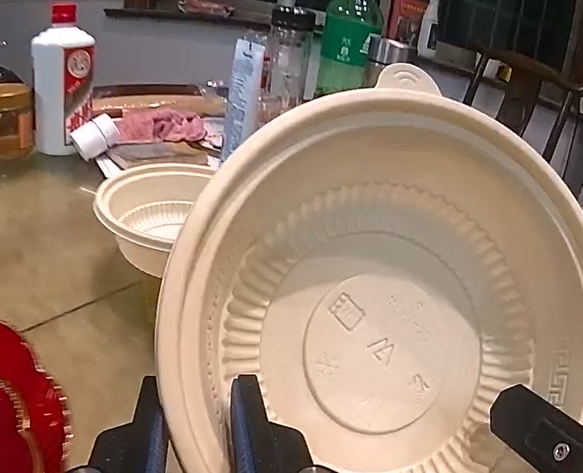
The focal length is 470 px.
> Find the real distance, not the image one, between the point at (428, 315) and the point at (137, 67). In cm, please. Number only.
173.5
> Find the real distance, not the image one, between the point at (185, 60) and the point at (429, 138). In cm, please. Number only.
167.5
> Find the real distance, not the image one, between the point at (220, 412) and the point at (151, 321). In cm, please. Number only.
24.0
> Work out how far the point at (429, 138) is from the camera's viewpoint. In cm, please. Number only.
14.9
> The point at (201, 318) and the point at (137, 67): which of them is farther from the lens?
point at (137, 67)
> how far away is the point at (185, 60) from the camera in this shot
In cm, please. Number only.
164.1
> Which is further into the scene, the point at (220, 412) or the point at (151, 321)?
point at (151, 321)
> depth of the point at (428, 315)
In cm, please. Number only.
16.7
